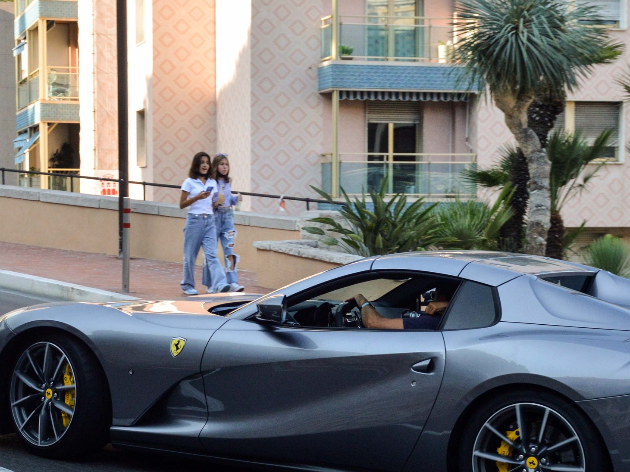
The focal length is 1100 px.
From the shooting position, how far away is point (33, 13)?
126ft

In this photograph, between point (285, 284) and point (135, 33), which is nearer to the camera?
point (285, 284)

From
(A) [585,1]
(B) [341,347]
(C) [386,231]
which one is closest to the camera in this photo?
(B) [341,347]

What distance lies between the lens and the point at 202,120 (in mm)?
29692

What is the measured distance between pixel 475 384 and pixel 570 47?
10.1 meters

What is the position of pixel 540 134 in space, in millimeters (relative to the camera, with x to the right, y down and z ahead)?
(3065, -1382, 14915)

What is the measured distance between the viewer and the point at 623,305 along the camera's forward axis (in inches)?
209

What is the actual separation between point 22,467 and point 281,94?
21.8 metres

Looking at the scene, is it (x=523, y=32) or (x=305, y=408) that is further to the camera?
(x=523, y=32)

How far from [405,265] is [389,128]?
22835mm

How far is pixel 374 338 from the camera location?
5281 millimetres

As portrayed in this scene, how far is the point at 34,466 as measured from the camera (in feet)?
18.9

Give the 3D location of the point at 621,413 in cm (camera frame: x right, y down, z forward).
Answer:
(128, 74, 456)

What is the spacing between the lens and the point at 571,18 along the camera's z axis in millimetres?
14636

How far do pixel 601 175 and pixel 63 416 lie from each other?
24.1 metres

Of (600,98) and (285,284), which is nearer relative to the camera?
(285,284)

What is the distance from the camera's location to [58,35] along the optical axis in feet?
131

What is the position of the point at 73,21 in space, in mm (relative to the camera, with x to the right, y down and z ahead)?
(-8527, -7553, 39210)

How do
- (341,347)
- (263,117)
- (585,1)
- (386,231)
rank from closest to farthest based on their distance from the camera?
(341,347) → (386,231) → (585,1) → (263,117)

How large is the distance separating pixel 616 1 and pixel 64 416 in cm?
2536

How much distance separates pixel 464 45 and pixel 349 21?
43.9 ft

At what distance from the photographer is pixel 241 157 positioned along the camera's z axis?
27.5m

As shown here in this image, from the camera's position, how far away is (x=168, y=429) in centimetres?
561
